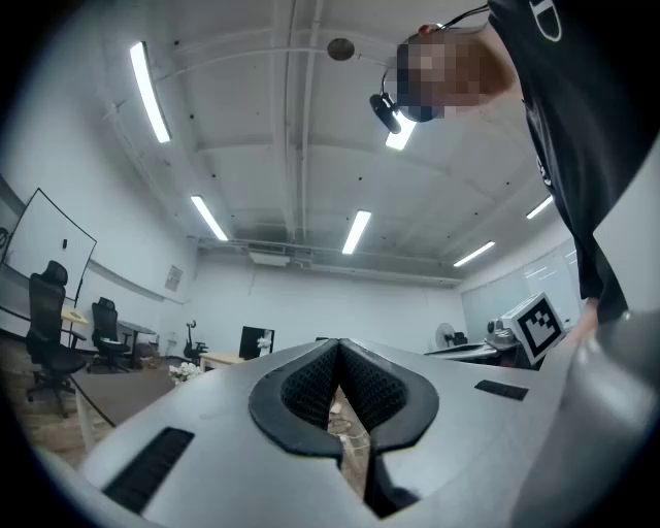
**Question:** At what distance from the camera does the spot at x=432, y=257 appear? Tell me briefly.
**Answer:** In this image, the depth of the spot at x=432, y=257 is roughly 191.4 in.

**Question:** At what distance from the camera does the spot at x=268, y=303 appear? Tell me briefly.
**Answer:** In this image, the depth of the spot at x=268, y=303 is roughly 148.7 in.

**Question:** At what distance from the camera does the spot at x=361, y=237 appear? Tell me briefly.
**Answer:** In this image, the depth of the spot at x=361, y=237 is roughly 164.3 in.

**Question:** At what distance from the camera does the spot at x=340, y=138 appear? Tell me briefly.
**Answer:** In this image, the depth of the spot at x=340, y=138 is roughly 76.4 in.

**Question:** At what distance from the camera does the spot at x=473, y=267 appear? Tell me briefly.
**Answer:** In this image, the depth of the spot at x=473, y=267 is roughly 164.0 in.

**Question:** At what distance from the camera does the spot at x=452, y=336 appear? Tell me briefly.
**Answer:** In this image, the depth of the spot at x=452, y=336 is roughly 135.7 in.

